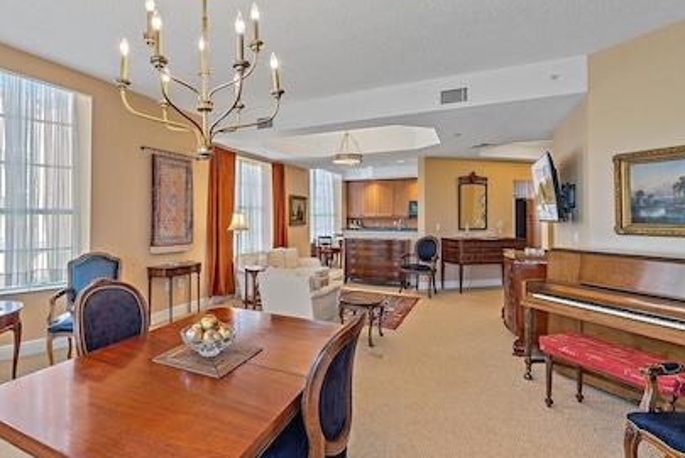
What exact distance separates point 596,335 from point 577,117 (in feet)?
7.00

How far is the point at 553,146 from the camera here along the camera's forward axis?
5788 millimetres

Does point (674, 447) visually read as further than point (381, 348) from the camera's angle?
No

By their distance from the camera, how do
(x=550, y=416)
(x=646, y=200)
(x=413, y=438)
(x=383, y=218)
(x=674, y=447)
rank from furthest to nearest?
1. (x=383, y=218)
2. (x=646, y=200)
3. (x=550, y=416)
4. (x=413, y=438)
5. (x=674, y=447)

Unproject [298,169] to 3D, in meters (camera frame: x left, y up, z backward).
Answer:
(1.05, 1.30, -8.44)

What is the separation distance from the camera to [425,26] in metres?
3.14

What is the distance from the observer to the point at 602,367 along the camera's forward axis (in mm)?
2934

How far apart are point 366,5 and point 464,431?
288 centimetres

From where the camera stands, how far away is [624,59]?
12.2 ft

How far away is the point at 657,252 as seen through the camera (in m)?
3.63

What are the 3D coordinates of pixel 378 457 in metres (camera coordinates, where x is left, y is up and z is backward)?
(-0.16, -1.28, -2.38)

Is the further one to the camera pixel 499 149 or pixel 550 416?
pixel 499 149

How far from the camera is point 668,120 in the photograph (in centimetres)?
348

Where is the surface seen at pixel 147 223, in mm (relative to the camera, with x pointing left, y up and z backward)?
(2385, 67, -4432)

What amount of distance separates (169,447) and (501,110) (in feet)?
14.4

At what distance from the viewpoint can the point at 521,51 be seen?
3.78 meters

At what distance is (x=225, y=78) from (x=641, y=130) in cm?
364

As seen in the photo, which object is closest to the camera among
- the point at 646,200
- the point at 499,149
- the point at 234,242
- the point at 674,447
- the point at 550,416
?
the point at 674,447

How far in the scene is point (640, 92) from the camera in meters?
3.64

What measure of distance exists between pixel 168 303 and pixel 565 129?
202 inches

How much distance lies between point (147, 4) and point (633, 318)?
11.1 ft

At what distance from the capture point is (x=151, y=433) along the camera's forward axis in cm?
111
